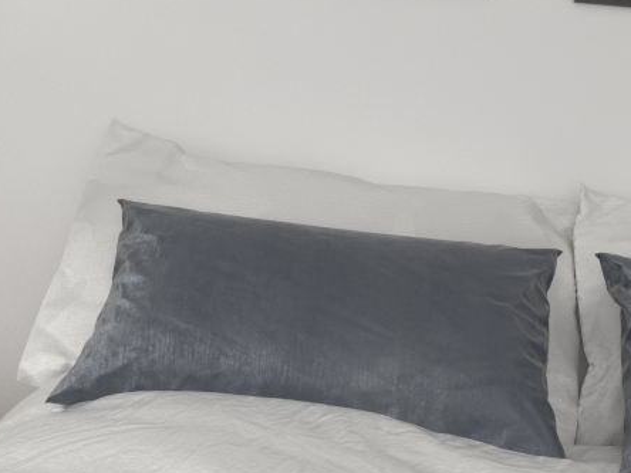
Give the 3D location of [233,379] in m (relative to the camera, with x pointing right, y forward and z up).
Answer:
(-0.13, 2.02, -0.23)

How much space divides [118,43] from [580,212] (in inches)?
40.5

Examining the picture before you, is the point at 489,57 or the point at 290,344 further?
the point at 489,57

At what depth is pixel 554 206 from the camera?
2.56m

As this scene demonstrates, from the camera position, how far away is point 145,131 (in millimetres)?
2698

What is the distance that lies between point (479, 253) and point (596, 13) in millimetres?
701

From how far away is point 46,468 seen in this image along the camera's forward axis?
179 cm

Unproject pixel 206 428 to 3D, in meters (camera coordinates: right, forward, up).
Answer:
(-0.16, 1.88, -0.28)

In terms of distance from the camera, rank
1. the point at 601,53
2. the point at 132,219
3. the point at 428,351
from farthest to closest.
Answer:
the point at 601,53
the point at 132,219
the point at 428,351

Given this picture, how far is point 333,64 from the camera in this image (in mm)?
2664

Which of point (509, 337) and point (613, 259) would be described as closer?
point (509, 337)

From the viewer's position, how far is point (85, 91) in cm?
270

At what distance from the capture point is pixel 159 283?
2110 mm

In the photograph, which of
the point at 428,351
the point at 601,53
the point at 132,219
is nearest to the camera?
the point at 428,351

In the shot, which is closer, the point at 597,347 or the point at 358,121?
the point at 597,347

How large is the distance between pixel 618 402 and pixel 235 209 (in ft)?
2.50

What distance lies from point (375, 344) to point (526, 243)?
538 millimetres

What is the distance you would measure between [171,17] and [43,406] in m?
0.97

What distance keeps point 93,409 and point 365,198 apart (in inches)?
27.6

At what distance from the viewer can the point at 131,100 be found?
269 cm

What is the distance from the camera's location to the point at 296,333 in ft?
6.69

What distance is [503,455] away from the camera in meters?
1.96

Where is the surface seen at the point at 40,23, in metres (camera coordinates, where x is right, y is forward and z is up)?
(-0.60, 2.70, 0.46)
